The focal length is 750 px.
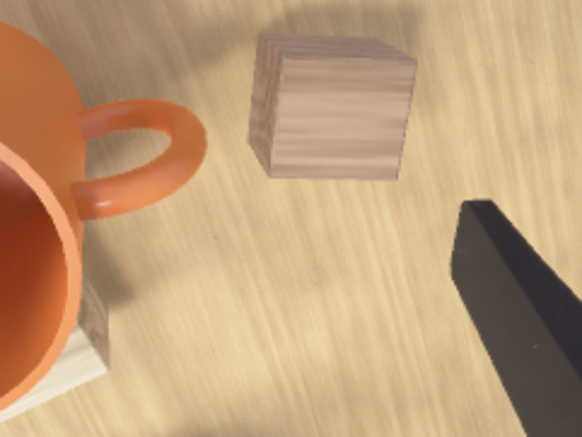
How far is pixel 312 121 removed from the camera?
23.9 cm

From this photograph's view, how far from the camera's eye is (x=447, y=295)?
1.082 ft

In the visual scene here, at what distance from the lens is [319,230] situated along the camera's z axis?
0.302m

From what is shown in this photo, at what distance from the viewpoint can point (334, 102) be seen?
0.238m

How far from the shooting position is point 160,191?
180mm

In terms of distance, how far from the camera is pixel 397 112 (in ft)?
0.804

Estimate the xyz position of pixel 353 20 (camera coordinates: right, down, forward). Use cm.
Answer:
(2.2, -7.1, 27.0)

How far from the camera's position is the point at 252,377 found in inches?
12.76

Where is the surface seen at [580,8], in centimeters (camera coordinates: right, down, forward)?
(10.7, -7.9, 28.9)

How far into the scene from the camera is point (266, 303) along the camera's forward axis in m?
0.310
